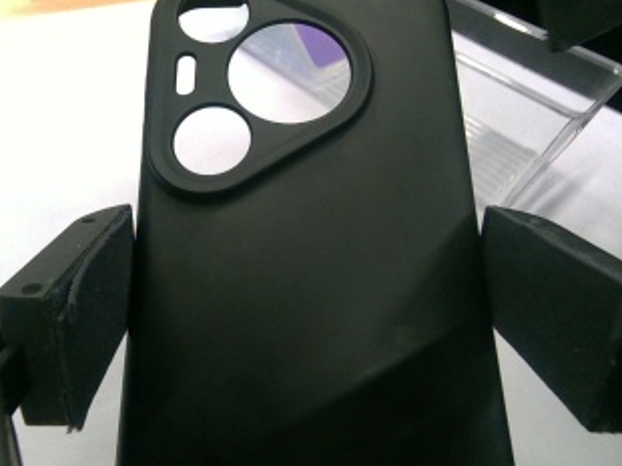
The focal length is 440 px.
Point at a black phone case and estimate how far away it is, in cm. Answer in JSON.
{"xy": [312, 360], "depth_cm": 8.0}
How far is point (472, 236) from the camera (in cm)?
8.8
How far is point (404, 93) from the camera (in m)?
0.10
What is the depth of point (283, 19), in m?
0.10
